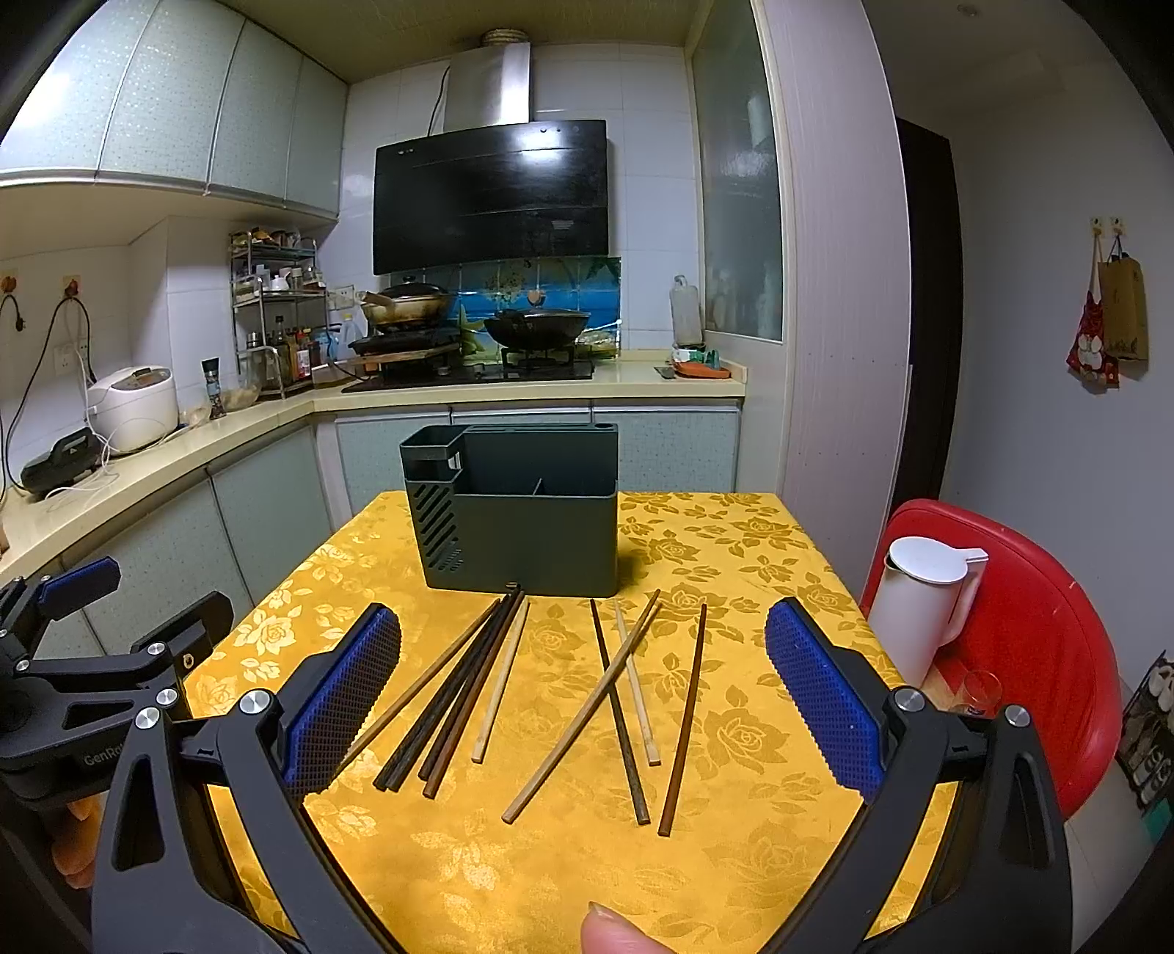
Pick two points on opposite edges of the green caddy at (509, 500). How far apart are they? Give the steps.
Real span ≈ 17.0 cm
Edge pixels: (509, 424), (510, 590)
Span in pixels = √((510 - 509)² + (590 - 424)²) = 166 px
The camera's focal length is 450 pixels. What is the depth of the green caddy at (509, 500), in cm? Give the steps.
Depth = focal length · real span / span in pixels = 450 · 17.0 / 166 = 46.1 cm
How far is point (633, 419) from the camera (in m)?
1.130
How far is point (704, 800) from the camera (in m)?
0.229
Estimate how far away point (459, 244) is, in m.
1.362
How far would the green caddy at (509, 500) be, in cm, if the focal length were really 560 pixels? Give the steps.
Depth = focal length · real span / span in pixels = 560 · 17.0 / 166 = 57.3 cm
